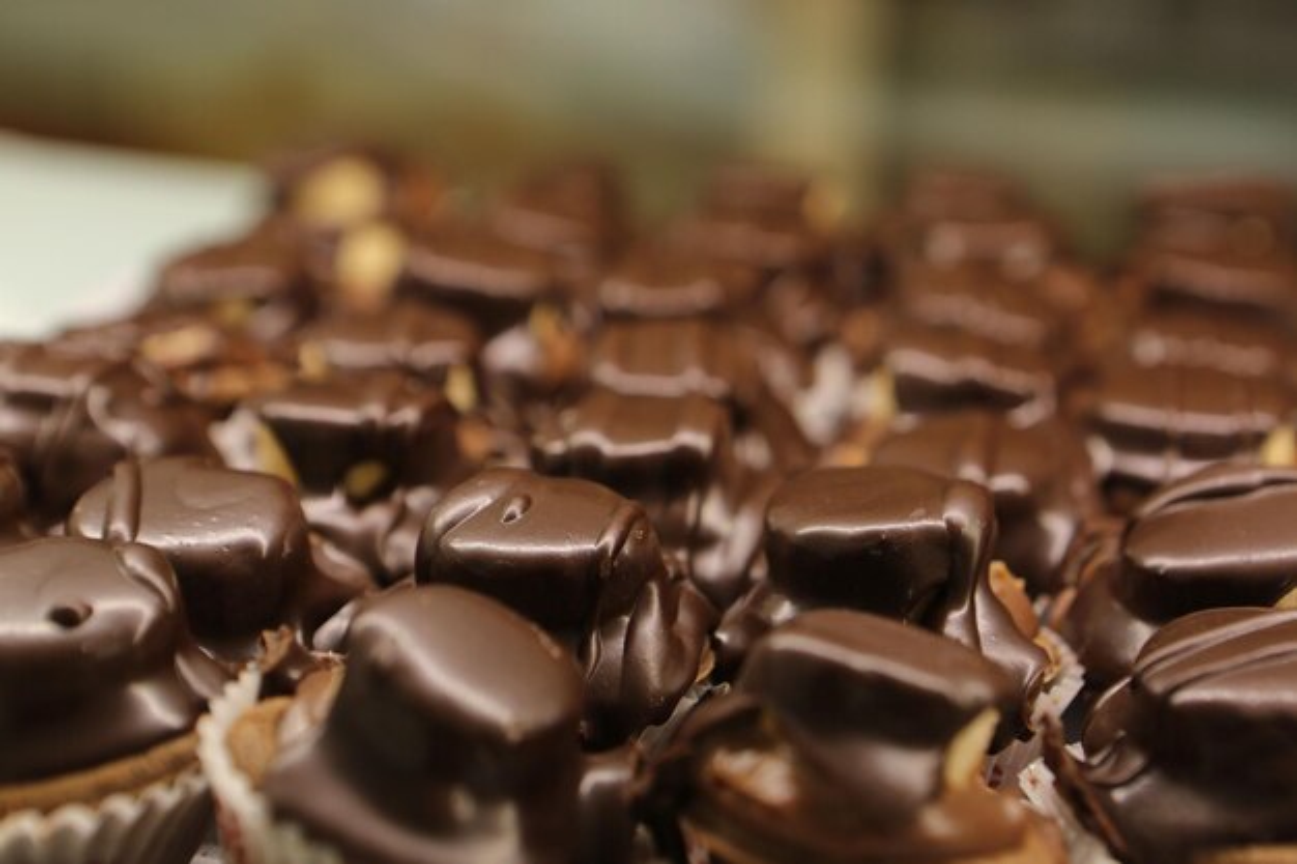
How far from the paper cup liner @ (1059, 682) is the chocolate-covered cookie @ (887, 564)?
about 1.5 in
Compute the depth of the paper cup liner @ (1059, 682) in camera coordinates.
about 11.5 in
